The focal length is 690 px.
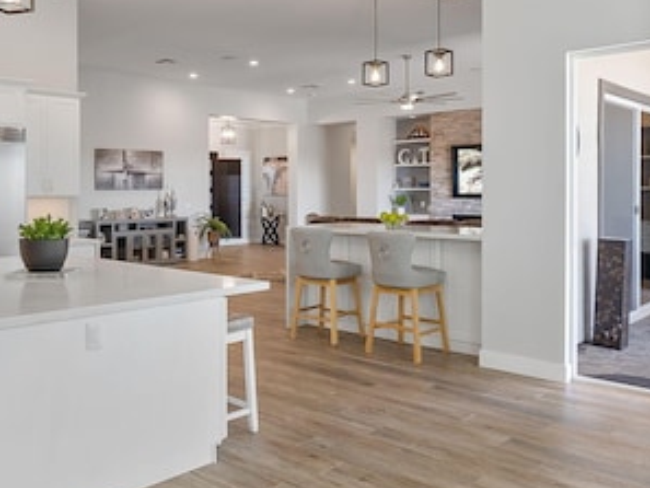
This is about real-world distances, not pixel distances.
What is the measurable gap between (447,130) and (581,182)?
22.6 feet

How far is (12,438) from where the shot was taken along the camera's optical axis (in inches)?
97.8

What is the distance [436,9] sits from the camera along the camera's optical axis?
7445 mm

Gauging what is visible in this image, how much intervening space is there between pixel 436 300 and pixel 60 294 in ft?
11.5

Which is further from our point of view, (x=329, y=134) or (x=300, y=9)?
(x=329, y=134)

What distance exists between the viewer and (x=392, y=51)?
9.65 meters

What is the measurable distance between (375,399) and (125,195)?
7.40 meters

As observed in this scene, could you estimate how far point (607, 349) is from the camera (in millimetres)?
5944

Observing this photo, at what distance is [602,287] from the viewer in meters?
6.07

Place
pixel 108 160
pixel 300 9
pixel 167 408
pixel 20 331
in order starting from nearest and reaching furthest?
1. pixel 20 331
2. pixel 167 408
3. pixel 300 9
4. pixel 108 160

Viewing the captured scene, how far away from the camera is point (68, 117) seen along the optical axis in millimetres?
6098

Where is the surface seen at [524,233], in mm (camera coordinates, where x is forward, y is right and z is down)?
(4859, 1308, -91)

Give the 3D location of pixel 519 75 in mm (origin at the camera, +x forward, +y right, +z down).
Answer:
(4794, 1296, -1151)

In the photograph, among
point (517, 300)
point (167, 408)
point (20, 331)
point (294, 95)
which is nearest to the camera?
point (20, 331)

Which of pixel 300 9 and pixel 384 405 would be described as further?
pixel 300 9

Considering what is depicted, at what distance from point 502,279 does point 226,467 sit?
2.53m

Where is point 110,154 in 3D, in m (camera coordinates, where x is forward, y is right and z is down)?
(10.38, -3.34, -1.39)

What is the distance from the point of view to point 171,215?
1126 centimetres

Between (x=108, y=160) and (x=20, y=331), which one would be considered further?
(x=108, y=160)

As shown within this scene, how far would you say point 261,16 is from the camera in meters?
7.34

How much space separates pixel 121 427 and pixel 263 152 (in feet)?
43.3

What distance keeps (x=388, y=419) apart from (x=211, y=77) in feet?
27.3

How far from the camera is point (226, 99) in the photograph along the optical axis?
12264 mm
